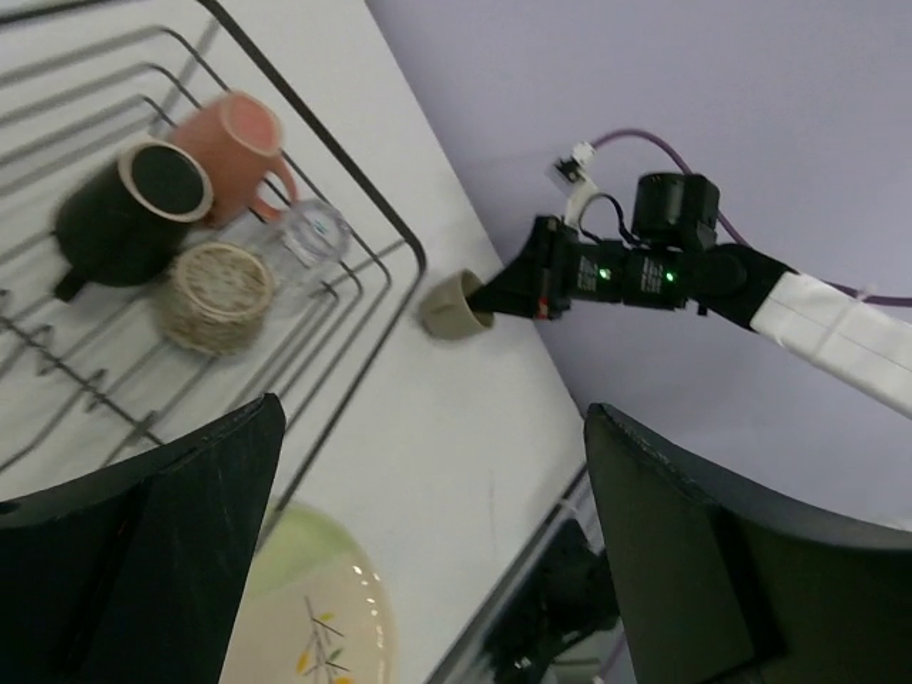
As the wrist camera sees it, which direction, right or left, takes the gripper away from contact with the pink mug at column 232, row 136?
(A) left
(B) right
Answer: (B) right
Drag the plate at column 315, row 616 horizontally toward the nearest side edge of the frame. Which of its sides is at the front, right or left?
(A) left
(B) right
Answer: (A) left
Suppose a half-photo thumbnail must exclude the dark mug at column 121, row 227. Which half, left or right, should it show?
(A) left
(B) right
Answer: (B) right
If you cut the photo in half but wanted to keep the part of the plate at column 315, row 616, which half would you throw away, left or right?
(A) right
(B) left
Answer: (A) right
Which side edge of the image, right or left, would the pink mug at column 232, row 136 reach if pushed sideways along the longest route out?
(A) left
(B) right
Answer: (B) right
